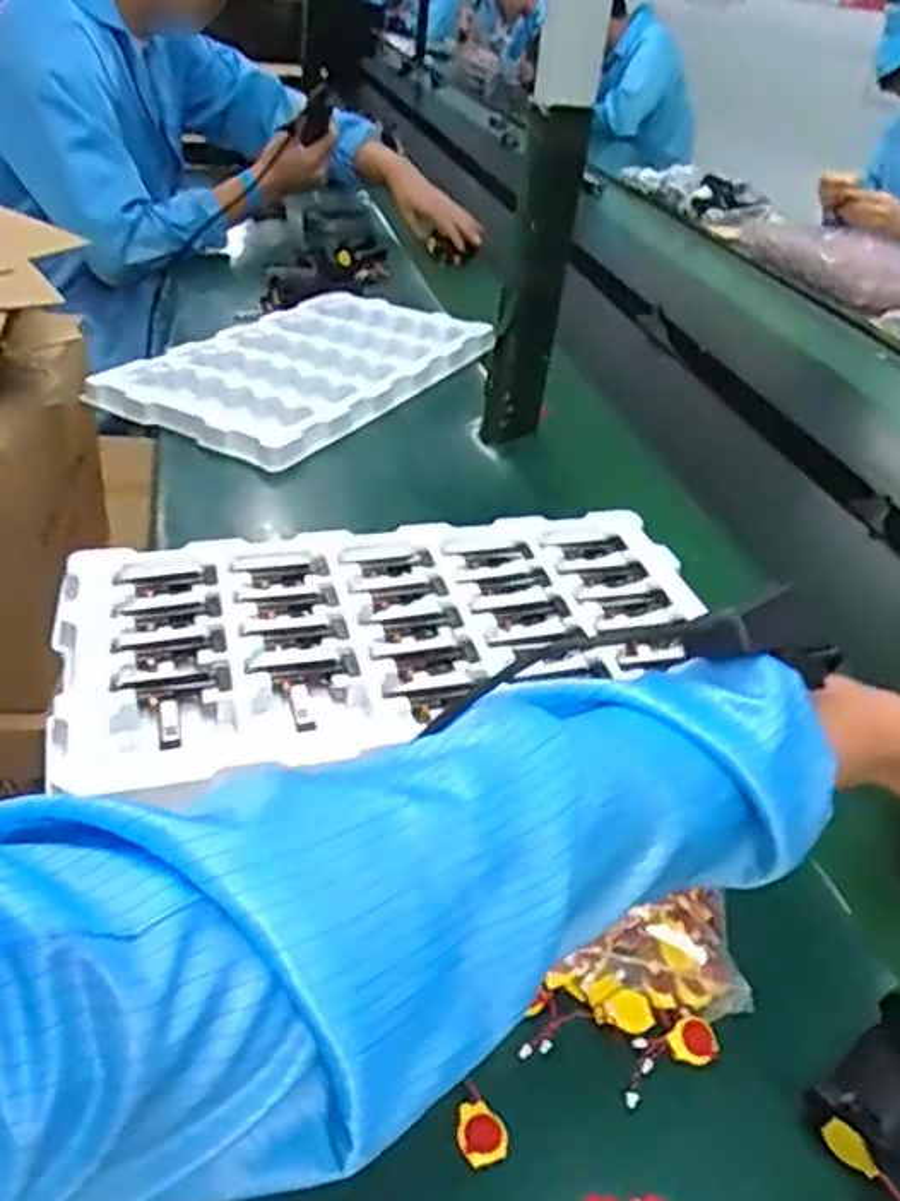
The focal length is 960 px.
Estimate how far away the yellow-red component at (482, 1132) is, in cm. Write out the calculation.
Opposite edges: (461, 1099), (505, 1160)
Actual span ≈ 3.1 cm
Span in pixels = √((505 − 461)² + (1160 − 1099)²) = 75 px
Depth = focal length × actual span / span in pixels = 960 × 3.1 / 75 = 39.7 cm
